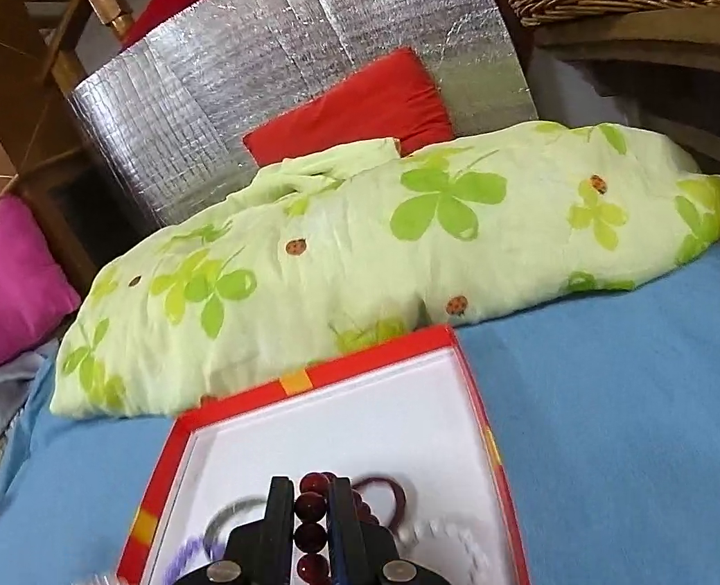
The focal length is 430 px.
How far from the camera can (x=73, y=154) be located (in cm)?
89.9

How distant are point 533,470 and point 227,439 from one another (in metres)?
0.259

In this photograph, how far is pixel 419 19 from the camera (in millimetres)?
752

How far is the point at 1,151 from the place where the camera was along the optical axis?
704 millimetres

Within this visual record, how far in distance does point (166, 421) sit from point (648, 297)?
0.507 metres

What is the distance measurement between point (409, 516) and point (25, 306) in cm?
84.2

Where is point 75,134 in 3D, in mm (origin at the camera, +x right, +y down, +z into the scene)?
(-739, -475, 918)

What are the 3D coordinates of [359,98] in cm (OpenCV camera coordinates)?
(0.9, -39.5, 80.2)

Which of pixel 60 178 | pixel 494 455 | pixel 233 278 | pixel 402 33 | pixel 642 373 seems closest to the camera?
pixel 494 455

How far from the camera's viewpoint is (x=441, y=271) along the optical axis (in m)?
0.336

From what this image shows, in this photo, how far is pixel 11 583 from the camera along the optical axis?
0.266m

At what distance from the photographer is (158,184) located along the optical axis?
38.63 inches

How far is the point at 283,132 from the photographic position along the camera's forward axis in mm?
856

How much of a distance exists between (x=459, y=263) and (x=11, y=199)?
96.7 centimetres

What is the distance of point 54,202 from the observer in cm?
82.0

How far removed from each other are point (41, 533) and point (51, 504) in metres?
0.047

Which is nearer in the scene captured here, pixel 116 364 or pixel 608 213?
pixel 608 213

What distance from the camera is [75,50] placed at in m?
0.890

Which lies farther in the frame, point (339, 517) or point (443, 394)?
point (443, 394)

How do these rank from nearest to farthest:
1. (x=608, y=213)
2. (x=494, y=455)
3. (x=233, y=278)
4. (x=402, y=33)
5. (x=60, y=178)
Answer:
(x=494, y=455)
(x=608, y=213)
(x=233, y=278)
(x=402, y=33)
(x=60, y=178)

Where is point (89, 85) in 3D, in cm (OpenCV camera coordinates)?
(-62.8, -55.6, 81.4)

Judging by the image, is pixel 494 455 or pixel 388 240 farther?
pixel 388 240

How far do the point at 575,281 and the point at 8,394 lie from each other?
2.992 ft
